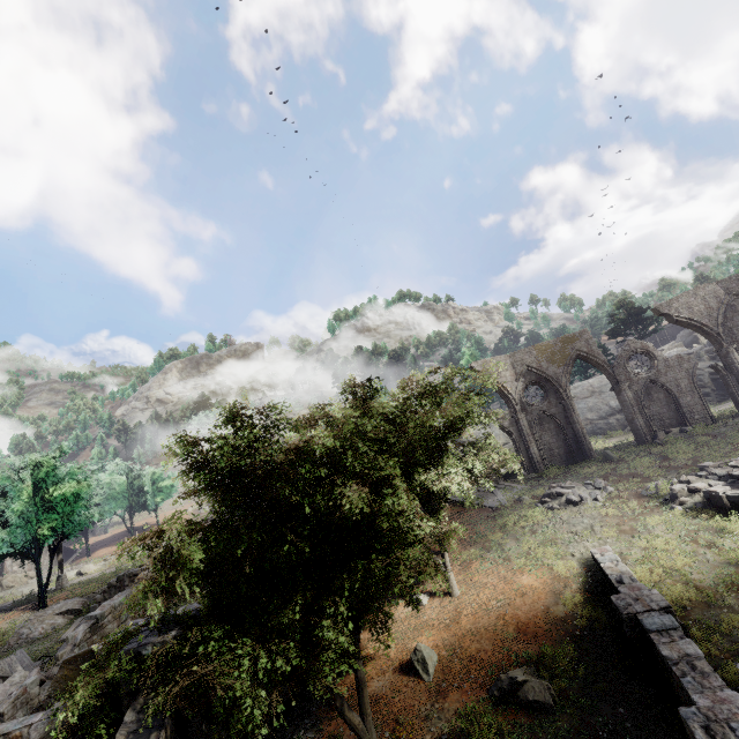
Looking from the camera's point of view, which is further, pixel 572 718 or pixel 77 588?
pixel 77 588

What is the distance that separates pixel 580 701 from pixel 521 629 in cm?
311

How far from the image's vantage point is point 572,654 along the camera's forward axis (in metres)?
11.2

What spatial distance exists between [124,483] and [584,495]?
62.1 meters

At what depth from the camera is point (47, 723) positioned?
24.1ft

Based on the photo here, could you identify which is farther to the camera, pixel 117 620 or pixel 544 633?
pixel 117 620

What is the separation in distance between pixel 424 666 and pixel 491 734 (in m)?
3.23

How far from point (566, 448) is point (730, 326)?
596 inches

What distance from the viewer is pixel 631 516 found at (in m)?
18.1

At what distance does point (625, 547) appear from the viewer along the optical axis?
15.8m

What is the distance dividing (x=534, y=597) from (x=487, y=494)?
11.9m

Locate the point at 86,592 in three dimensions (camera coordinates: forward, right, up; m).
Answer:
(26.50, -20.33, -16.02)

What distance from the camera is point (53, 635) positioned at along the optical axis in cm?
2156

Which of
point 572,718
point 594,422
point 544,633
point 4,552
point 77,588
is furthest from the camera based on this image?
point 594,422

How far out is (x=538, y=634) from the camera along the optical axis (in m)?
12.5

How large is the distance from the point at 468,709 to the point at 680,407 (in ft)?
91.2

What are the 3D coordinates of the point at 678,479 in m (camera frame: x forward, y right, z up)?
(20.25, 16.93, -6.04)

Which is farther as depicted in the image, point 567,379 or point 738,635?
point 567,379

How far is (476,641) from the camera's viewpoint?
1308 centimetres

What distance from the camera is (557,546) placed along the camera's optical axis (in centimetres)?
1719

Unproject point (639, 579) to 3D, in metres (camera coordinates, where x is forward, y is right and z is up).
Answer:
(13.67, 9.98, -7.75)

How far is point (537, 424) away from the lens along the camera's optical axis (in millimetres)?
29797

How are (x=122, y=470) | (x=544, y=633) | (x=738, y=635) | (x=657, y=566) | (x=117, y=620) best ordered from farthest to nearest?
(x=122, y=470)
(x=117, y=620)
(x=657, y=566)
(x=544, y=633)
(x=738, y=635)
